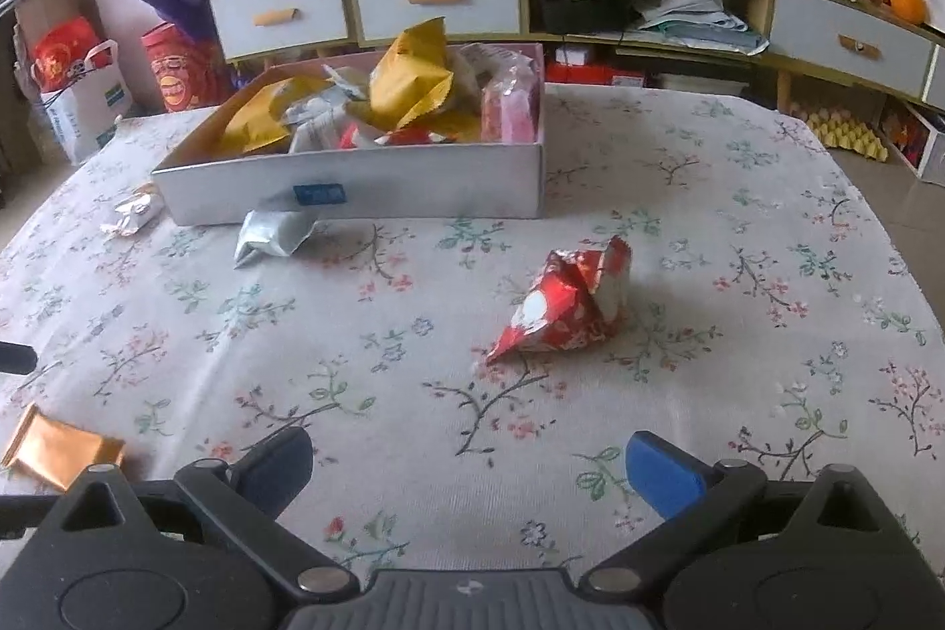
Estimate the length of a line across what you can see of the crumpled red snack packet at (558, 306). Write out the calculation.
True size ≈ 3.8 cm
Edge pixels: (547, 258), (569, 350)
Size in the image = √((569 − 547)² + (350 − 258)²) = 95 px
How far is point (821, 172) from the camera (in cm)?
30.2
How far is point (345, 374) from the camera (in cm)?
20.3
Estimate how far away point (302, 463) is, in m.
0.12
